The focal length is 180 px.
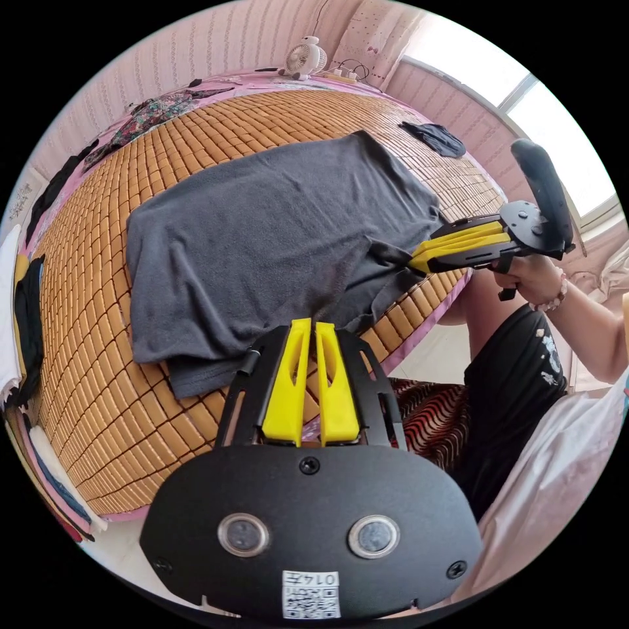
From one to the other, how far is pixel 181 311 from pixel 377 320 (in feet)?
0.753

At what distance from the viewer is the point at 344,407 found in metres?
0.070

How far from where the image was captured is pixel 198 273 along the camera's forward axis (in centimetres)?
18.9

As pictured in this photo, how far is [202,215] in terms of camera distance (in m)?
0.201

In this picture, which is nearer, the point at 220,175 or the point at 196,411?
the point at 196,411

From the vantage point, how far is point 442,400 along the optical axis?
350mm

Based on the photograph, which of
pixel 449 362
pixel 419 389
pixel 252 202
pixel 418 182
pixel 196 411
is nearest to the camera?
pixel 196 411

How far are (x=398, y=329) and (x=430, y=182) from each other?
410mm

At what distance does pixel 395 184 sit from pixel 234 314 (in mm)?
361

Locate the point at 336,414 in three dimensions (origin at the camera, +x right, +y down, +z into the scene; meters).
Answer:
(0.008, 0.037, 0.068)

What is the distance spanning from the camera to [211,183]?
21.6 cm

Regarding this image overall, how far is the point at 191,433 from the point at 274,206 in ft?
1.005

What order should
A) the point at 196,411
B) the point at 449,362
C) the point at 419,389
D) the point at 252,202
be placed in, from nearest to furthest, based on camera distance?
the point at 196,411, the point at 252,202, the point at 419,389, the point at 449,362

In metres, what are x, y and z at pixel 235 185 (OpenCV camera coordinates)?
(-0.124, -0.205, 0.220)

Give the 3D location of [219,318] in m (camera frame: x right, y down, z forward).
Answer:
(-0.106, -0.003, 0.186)

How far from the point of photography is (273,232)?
21.5cm

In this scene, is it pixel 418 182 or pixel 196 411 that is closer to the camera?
pixel 196 411

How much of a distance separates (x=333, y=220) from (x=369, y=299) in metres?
0.123

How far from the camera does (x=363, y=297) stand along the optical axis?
8.45 inches

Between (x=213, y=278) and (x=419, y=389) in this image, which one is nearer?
(x=213, y=278)

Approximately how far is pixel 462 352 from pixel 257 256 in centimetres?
140.9

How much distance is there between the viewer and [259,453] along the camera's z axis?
0.048m

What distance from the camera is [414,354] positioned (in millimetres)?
987
